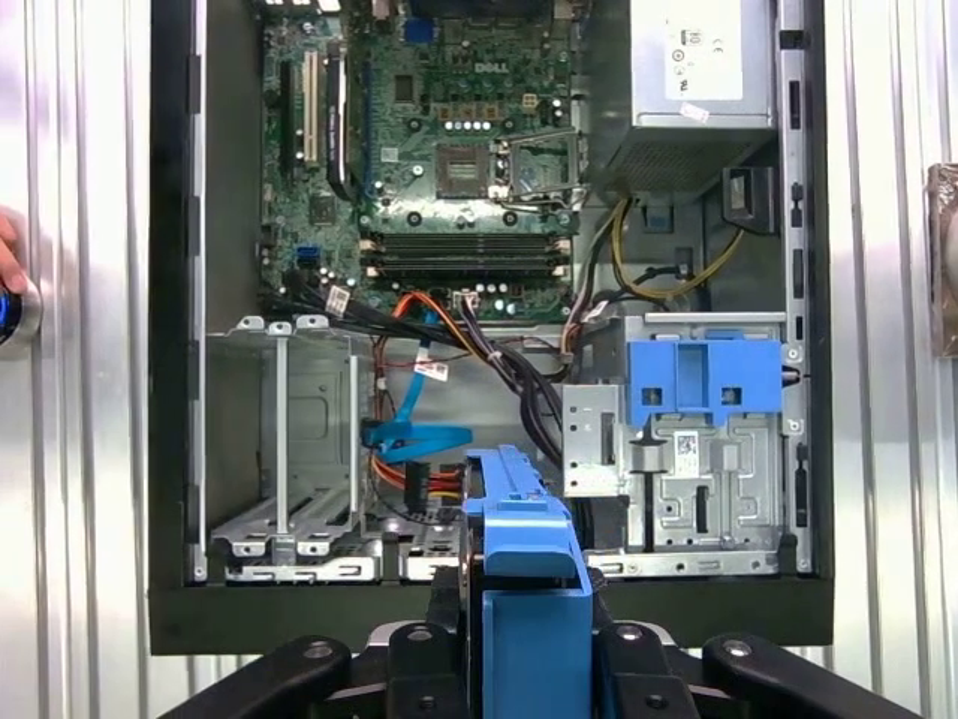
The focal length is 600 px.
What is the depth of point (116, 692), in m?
0.478
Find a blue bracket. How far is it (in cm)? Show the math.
Position in the image: (723, 375)
Endpoints: (630, 380), (781, 377)
Size in pixels = √((781 − 630)² + (380 − 377)²) = 151 px
Physical size ≈ 8.1 cm
Depth = focal length × physical size / size in pixels = 600 × 8.1 / 151 = 32.2 cm
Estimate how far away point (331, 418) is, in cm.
47.5
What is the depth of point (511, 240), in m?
0.459
